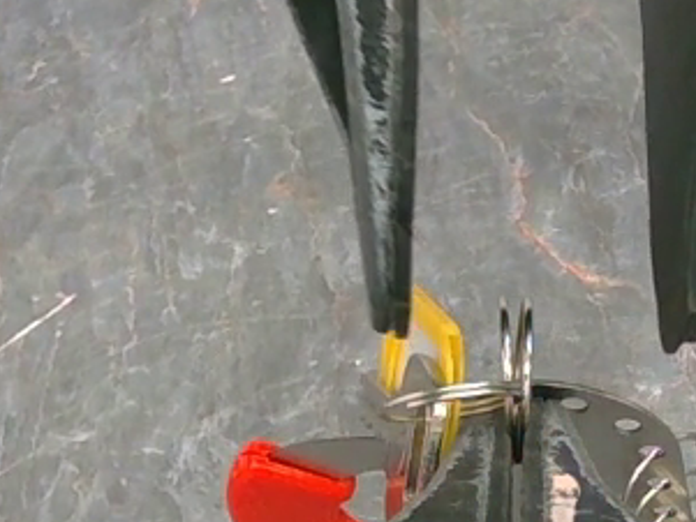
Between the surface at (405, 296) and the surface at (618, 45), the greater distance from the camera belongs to the surface at (618, 45).
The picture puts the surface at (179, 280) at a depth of 60.0 centimeters.
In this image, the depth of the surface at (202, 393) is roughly 54.0 centimeters.
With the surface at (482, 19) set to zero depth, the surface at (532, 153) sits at -10.7 centimeters.
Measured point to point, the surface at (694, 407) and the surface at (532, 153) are 20.7 centimeters apart.
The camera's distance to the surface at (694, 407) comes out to 46.8 centimeters.
